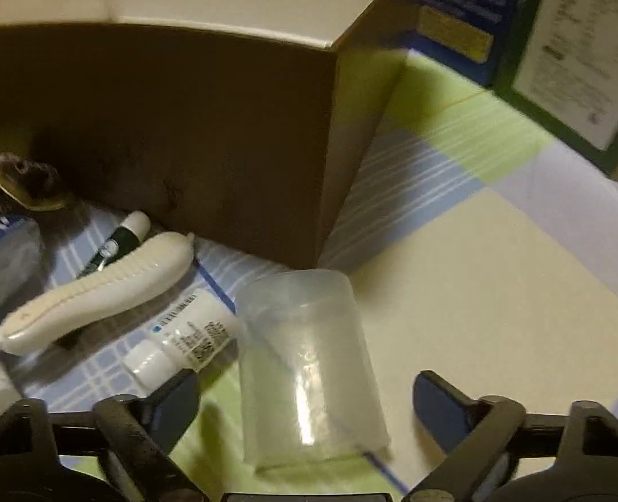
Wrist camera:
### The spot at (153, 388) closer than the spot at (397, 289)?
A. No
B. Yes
B

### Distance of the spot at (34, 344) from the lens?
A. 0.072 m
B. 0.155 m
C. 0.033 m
B

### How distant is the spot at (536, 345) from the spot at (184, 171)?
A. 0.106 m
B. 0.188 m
B

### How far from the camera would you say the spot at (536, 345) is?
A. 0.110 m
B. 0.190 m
B

